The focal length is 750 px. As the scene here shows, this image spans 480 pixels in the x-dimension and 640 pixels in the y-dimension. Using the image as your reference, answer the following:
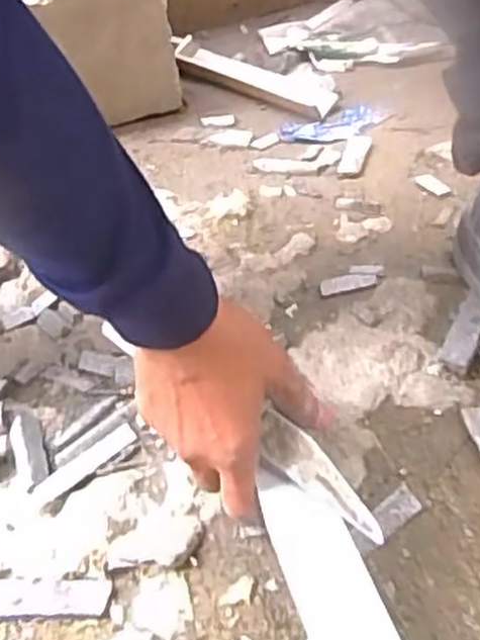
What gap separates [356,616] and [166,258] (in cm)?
19.4

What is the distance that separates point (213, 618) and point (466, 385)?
0.226 m

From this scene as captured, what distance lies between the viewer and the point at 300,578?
16.70 inches

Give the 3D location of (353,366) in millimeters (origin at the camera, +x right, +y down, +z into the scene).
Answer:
(82, 29, 569)

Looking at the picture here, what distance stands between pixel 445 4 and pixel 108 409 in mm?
362

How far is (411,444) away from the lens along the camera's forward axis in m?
0.526

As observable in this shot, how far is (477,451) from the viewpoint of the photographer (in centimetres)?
51.8

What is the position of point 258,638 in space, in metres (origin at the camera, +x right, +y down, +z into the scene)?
(0.009, 0.167, 0.455)

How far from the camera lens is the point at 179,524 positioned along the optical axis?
50.0 centimetres

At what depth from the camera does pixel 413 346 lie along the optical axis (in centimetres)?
57.1

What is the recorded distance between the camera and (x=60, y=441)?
21.95 inches

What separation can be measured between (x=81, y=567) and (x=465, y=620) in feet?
0.715

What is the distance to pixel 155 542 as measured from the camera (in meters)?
0.498

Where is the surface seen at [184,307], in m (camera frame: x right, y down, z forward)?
(-0.029, -0.008, 0.395)

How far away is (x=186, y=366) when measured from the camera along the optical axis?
42.1cm

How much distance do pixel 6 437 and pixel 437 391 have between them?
0.990 feet

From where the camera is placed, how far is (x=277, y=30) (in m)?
1.022

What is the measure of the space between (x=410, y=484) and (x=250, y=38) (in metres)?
0.756
